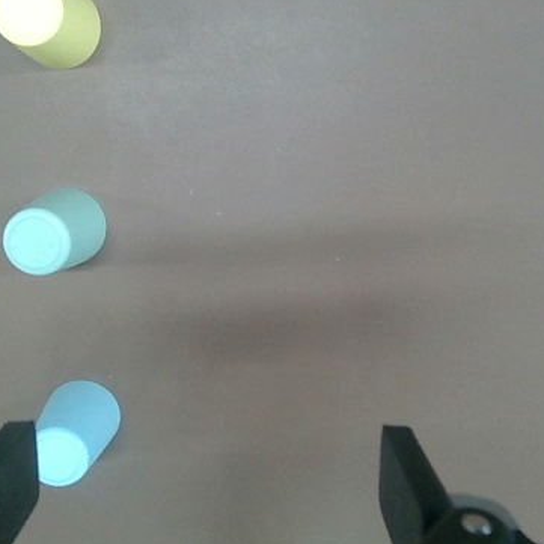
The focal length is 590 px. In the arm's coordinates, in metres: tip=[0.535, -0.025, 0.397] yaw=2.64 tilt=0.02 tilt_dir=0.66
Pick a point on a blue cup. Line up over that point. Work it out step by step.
Blue cup: pixel (58, 232)
Where the gripper would land: (241, 234)
Error right in the picture: about -0.147 m
Error up in the picture: about 0.016 m
Picture right, in the arm's axes = (cos(yaw), sin(yaw)) = (cos(2.64), sin(2.64)) = (-0.877, 0.481)
Picture up, in the arm's axes = (-sin(yaw), cos(yaw)) = (-0.481, -0.877)
Move = error right * picture right + error up * picture up = -0.147 * (-0.877, 0.481) + 0.016 * (-0.481, -0.877) = (0.121, -0.085) m
New position = tip + move = (0.535, -0.025) + (0.121, -0.085) = (0.656, -0.110) m
Length of the move = sqrt(0.121^2 + (-0.085)^2) = 0.148 m
Already lined up (within 0.02 m)? 0.148 >= 0.02, so no
